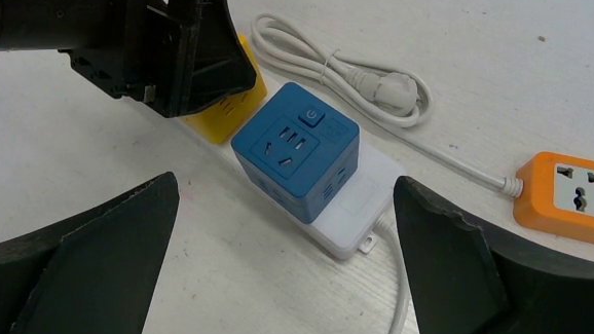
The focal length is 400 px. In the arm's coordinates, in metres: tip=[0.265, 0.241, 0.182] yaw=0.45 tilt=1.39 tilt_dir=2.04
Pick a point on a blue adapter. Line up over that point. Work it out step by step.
Blue adapter: pixel (296, 149)
Where the gripper would land: (316, 272)
Offset right in the picture ≈ -0.004 m
Offset up in the picture ≈ 0.055 m
Picture right, in the arm's axes = (cos(yaw), sin(yaw)) = (cos(0.45), sin(0.45)) = (0.900, 0.435)
Picture up, in the arm's axes = (-sin(yaw), cos(yaw)) = (-0.435, 0.900)
Move = offset right × picture right + offset up × picture up = -0.004 × (0.900, 0.435) + 0.055 × (-0.435, 0.900) = (-0.028, 0.048) m
Goal = tip + move = (0.265, 0.241) + (-0.028, 0.048) = (0.237, 0.289) m
Distance to move = √((-0.028)² + 0.048²) = 0.056 m
Lined up before moving (within 0.02 m)? 0.056 ≥ 0.02, so no
